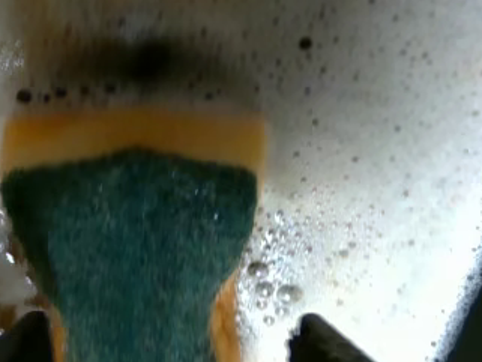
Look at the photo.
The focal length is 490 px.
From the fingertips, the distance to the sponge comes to three centimetres.
